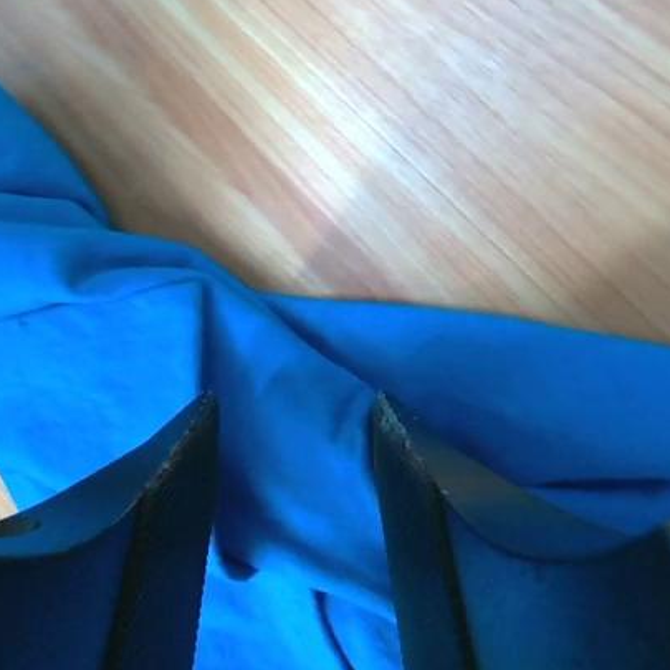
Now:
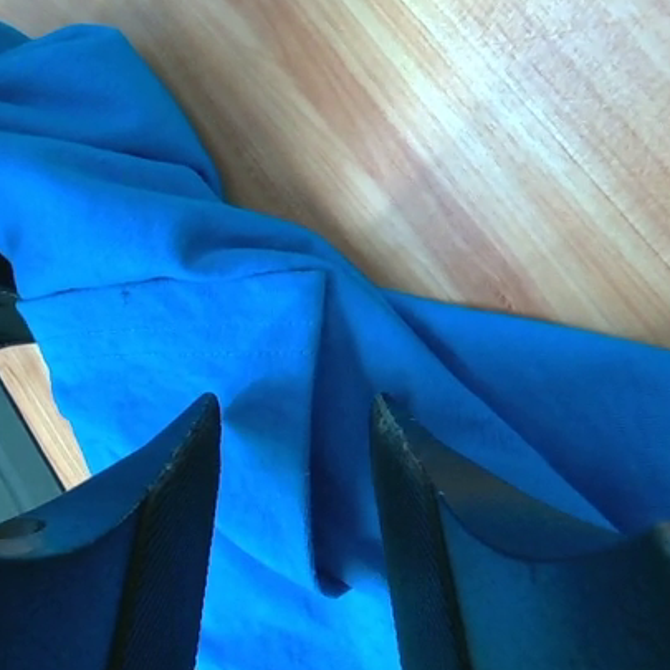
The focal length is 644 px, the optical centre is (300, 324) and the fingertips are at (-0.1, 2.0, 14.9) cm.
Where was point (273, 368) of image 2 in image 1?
[163, 375]
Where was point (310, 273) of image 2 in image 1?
[188, 284]
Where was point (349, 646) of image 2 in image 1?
[274, 631]
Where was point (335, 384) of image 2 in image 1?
[221, 384]
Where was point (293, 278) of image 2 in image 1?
[174, 291]
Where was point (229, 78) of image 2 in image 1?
[107, 115]
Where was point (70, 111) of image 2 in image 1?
out of view
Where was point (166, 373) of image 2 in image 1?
[68, 393]
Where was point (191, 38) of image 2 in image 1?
[69, 81]
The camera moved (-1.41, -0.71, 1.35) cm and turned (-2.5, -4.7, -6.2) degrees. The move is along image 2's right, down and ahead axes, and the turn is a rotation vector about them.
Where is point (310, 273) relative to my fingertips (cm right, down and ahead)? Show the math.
In image 1: (188, 284)
Lens distortion: small
Corrected for the turn = (188, 284) rotated by (2.5, 4.7, 6.2) degrees = (248, 247)
Disparity in x = 248 − 310 = -62 px
Pixels from centre = 248 − 300 = -52 px
Depth = (focal length × move right − pixels from centre × move ahead) / disparity = (644 × (-1.41) − (-52) × 1.35) / (-62) = (-908.04 − (-70.2)) / (-62) = -837.84 / (-62) = 13.5 cm
Right of the camera = (x − centre x) × depth / focal length = (310 − 300) × 13.5 / 644 = 0.2 cm
Down from the camera = (y − centre y) × depth / focal length = (273 − 324) × 13.5 / 644 = -1.1 cm
From the fingertips = (right, down, depth) − fingertips = (0.2, -1.1, 13.5) − (-0.1, 2.0, 14.9) = (0.3, -3.1, -1.4) cm
Would the fingertips close on that exact spot? no
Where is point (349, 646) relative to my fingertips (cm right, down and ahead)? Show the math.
In image 1: (274, 631)
Lens distortion: small
Corrected for the turn = (274, 631) rotated by (2.5, 4.7, 6.2) degrees = (296, 595)
Disparity in x = 296 − 349 = -53 px
Pixels from centre = 296 − 300 = -4 px
Depth = (focal length × move right − pixels from centre × move ahead) / disparity = (644 × (-1.41) − (-4) × 1.35) / (-53) = (-908.04 − (-5.4)) / (-53) = -902.64 / (-53) = 17.0 cm
Right of the camera = (x − centre x) × depth / focal length = (349 − 300) × 17.0 / 644 = 1.3 cm
Down from the camera = (y − centre y) × depth / focal length = (646 − 324) × 17.0 / 644 = 8.5 cm
From the fingertips = (right, down, depth) − fingertips = (1.3, 8.5, 17.0) − (-0.1, 2.0, 14.9) = (1.4, 6.5, 2.1) cm
Would the fingertips close on that exact spot? no
